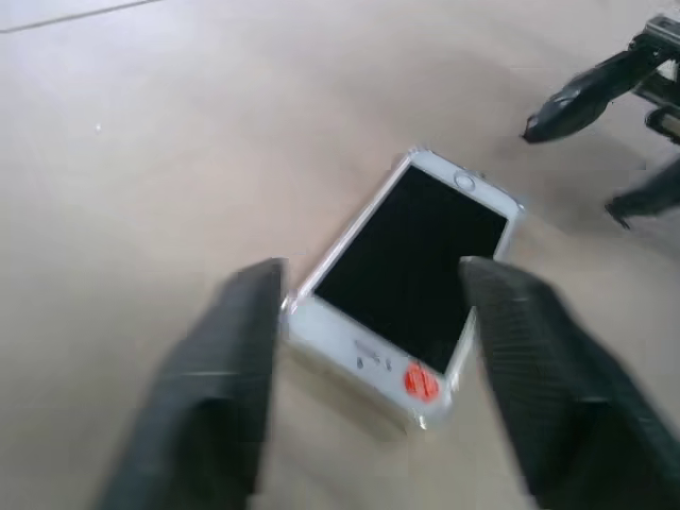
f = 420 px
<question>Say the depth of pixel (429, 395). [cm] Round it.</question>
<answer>around 12 cm</answer>
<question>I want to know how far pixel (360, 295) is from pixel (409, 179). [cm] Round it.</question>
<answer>around 7 cm</answer>
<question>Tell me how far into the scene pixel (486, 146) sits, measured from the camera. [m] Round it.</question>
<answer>around 0.21 m</answer>
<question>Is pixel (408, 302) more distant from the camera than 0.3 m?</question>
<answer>nope</answer>
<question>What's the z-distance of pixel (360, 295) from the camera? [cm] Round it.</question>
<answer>around 14 cm</answer>
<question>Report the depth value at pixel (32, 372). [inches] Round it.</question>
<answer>around 4 in</answer>
